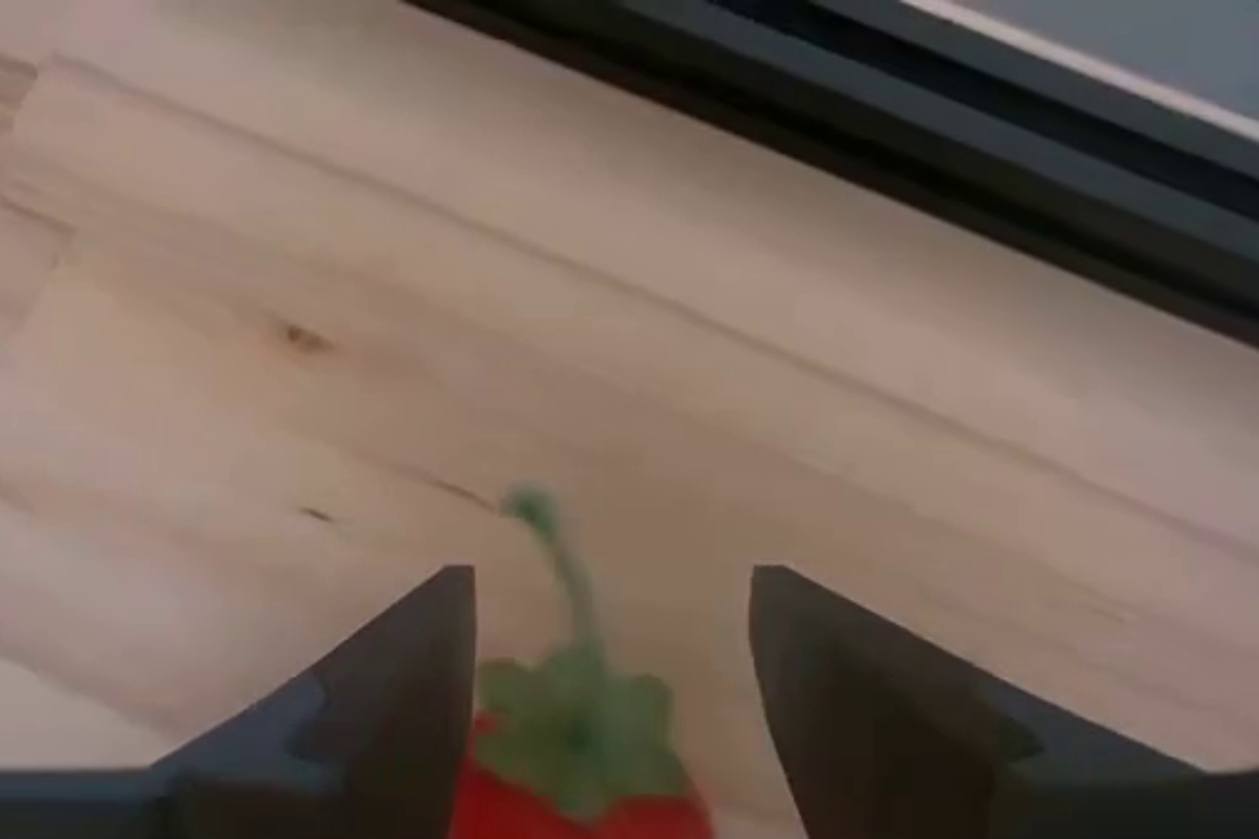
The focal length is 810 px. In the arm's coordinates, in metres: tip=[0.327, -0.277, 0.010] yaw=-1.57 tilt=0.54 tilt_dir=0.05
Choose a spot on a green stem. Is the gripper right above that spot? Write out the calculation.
Green stem: at (576, 792)
Going straight down, the gripper lands at: (618, 590)
Gap right in the picture: about -0.007 m
Gap up in the picture: about -0.030 m
Picture right, in the arm's axes = (cos(yaw), sin(yaw)) = (cos(-1.57), sin(-1.57)) = (0.001, -1.000)
Picture up, in the arm's axes = (-sin(yaw), cos(yaw)) = (1.000, 0.001)
Move = gap right * picture right + gap up * picture up = -0.007 * (0.001, -1.000) + (-0.030) * (1.000, 0.001) = (-0.030, 0.007) m
Goal = tip + move = (0.327, -0.277) + (-0.030, 0.007) = (0.297, -0.270) m
Length of the move = sqrt((-0.030)^2 + 0.007^2) = 0.031 m
Lined up (within 0.02 m)? 0.031 >= 0.02, so no
